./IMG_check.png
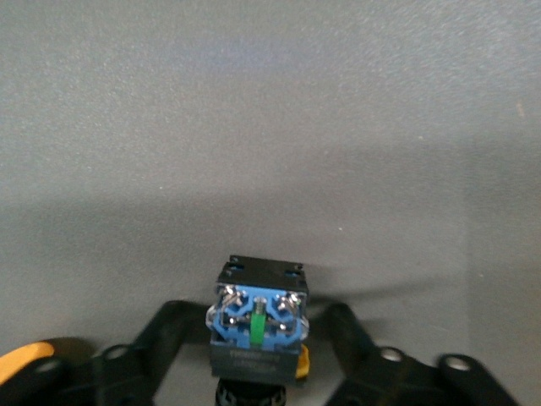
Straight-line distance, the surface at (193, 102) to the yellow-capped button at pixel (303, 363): 11.3 cm.
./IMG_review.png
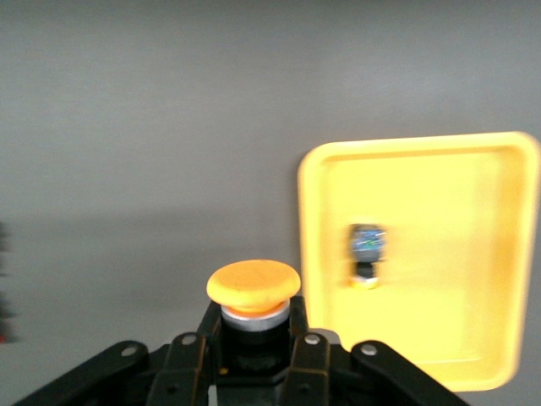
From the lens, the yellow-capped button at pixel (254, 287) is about 12.6 cm away.
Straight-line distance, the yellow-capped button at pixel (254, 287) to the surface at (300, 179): 28.1 cm.
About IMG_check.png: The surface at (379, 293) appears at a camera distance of 14.3 cm.
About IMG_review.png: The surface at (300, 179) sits 39.7 cm from the camera.
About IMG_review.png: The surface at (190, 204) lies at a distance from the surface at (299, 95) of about 18.5 cm.
